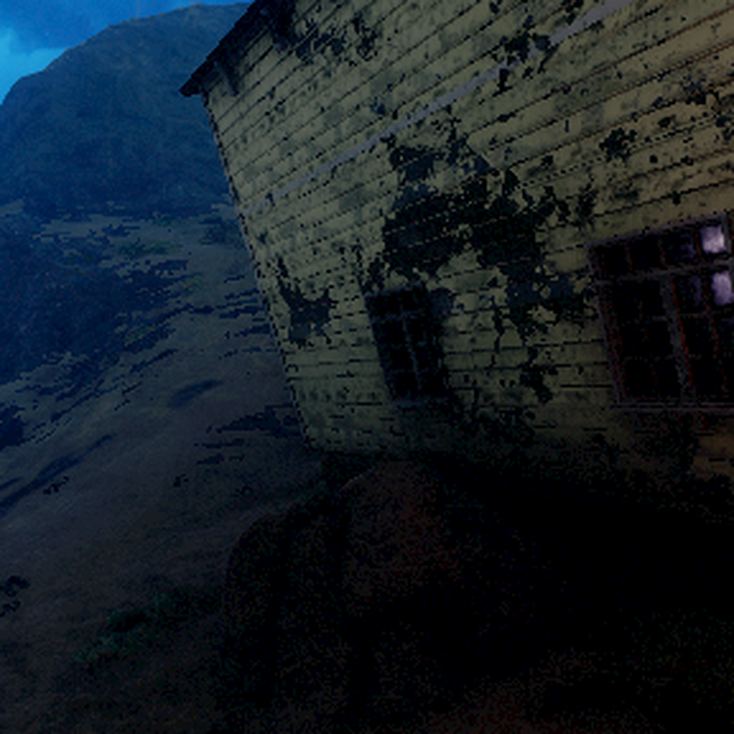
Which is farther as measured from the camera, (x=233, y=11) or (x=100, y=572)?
(x=233, y=11)

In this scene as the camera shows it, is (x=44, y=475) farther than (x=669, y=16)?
Yes

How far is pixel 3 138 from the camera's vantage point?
166ft

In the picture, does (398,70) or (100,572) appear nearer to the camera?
(398,70)

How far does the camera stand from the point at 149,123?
4943cm

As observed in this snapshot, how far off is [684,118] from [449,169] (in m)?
2.84

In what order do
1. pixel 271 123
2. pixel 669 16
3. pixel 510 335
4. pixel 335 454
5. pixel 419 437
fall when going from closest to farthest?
pixel 669 16 < pixel 510 335 < pixel 419 437 < pixel 271 123 < pixel 335 454

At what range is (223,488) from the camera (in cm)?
1693

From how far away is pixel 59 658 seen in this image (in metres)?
10.1

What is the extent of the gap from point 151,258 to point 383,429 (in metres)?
24.7

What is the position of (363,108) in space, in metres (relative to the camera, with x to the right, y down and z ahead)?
(-0.06, -2.92, 9.62)

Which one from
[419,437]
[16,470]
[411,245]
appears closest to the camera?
[411,245]

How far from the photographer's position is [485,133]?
8.00 metres

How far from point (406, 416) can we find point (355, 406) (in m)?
1.38

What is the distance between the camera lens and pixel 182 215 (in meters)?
41.4

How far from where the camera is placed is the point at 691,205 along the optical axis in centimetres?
630

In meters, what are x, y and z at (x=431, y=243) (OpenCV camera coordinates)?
(0.71, -1.34, 9.22)

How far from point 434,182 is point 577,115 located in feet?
6.97

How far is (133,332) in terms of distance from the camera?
28592 millimetres

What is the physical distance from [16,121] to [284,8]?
46.8 metres

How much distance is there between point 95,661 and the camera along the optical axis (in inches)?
378

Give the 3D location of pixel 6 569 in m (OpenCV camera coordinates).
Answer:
(-6.75, 3.81, 14.76)

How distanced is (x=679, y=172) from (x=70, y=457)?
18.3 metres
